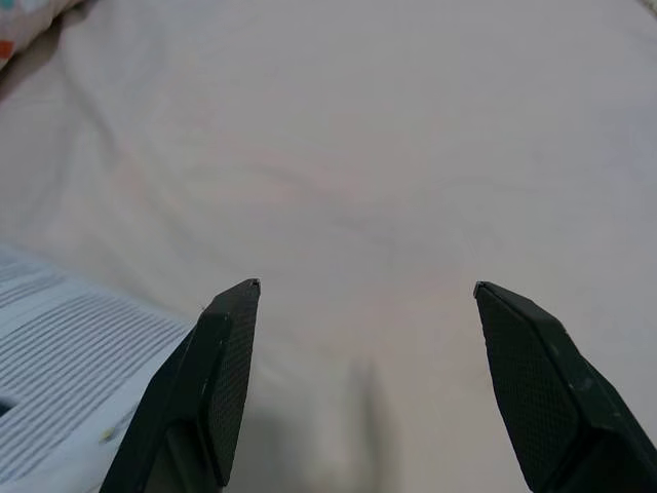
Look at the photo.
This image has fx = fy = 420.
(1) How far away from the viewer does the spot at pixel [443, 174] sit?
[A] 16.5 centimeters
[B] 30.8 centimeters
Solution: B
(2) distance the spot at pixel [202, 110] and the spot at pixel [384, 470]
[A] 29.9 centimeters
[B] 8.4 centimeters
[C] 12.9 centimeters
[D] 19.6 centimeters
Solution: A
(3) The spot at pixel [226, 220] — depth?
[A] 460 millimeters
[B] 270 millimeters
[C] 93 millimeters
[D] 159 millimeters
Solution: B
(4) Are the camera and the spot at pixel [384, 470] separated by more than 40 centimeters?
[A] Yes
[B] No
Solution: B
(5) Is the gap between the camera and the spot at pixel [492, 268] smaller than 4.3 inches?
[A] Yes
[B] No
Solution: B
